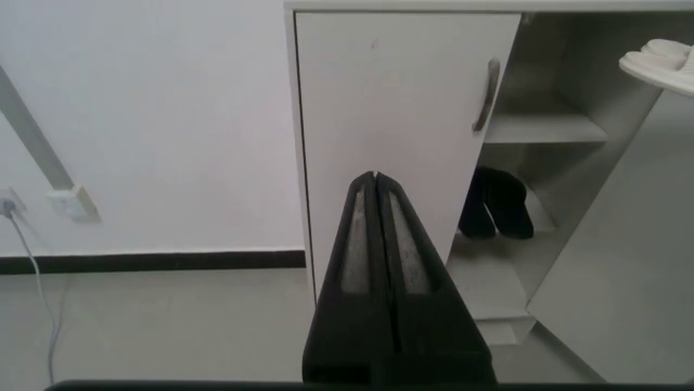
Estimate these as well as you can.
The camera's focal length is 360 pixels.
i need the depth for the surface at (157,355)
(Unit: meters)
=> 0.793
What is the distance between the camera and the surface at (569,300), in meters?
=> 0.644
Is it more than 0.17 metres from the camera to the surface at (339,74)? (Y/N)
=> Y.
